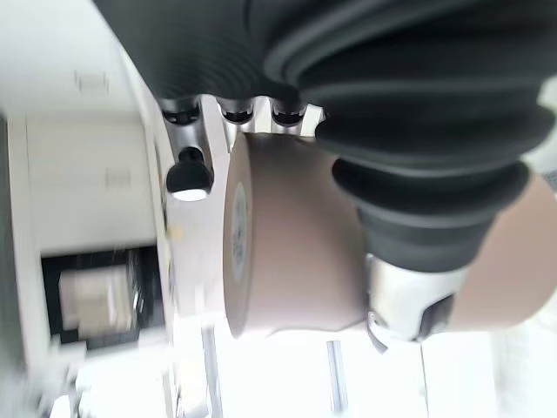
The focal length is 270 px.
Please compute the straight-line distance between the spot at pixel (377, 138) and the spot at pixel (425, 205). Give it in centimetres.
1.9 centimetres.
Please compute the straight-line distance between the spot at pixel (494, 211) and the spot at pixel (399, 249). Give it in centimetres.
2.3 centimetres.
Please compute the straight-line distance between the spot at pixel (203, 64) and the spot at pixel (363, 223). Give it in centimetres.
6.2 centimetres.
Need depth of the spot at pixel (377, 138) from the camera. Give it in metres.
0.059 metres.
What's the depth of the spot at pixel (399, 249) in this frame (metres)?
0.074 metres.
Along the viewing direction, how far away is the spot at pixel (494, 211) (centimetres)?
6.1 centimetres.
